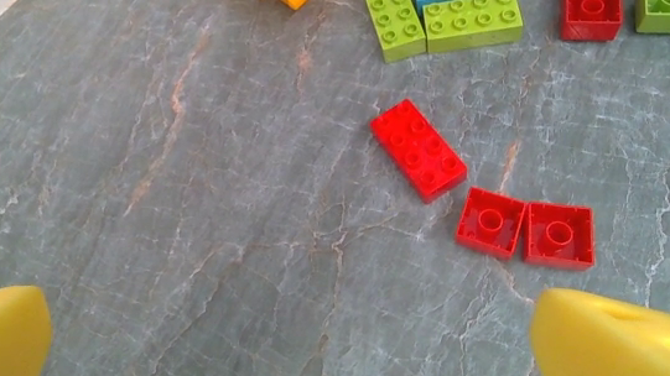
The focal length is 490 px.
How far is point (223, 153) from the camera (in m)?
0.376
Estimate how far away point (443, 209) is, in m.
0.310
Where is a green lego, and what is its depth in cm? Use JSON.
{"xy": [484, 20], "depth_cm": 34.0}
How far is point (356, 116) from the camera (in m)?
0.357
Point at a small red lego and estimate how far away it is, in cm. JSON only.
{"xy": [430, 165], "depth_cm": 30.6}
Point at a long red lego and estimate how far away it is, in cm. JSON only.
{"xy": [592, 11], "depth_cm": 32.7}
